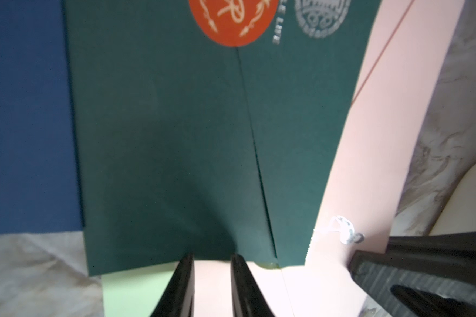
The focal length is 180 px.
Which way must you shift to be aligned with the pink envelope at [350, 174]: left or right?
right
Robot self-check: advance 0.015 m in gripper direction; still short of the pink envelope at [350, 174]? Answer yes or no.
yes
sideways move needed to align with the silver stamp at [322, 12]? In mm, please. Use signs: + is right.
46
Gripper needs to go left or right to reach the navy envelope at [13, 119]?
left
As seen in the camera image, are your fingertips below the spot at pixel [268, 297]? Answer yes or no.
no
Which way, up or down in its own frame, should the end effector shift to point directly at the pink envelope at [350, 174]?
up
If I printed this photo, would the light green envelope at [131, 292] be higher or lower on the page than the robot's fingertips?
lower
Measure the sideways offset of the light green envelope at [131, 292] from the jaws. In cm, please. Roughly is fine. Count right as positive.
-4
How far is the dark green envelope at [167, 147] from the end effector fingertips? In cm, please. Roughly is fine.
6
